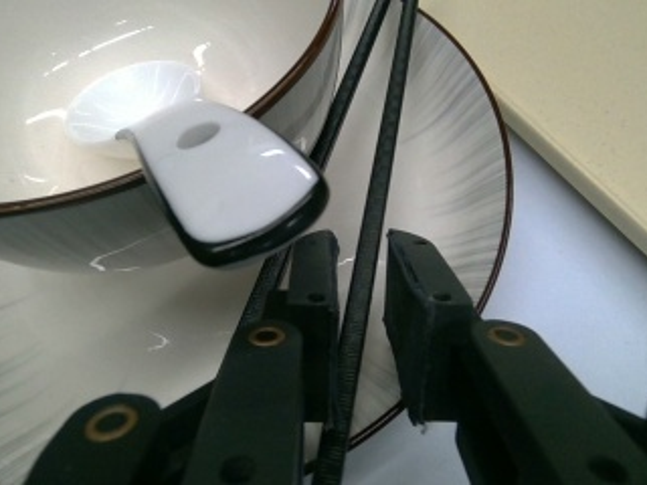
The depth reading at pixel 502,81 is 6.6 inches.
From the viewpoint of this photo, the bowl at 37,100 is 5.0 inches away.
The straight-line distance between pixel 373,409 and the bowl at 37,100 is 5.0 inches.
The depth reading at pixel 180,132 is 2.4 inches.
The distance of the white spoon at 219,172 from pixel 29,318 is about 4.4 inches.
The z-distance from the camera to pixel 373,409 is 3.2 inches.
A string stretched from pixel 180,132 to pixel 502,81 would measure 5.7 inches.
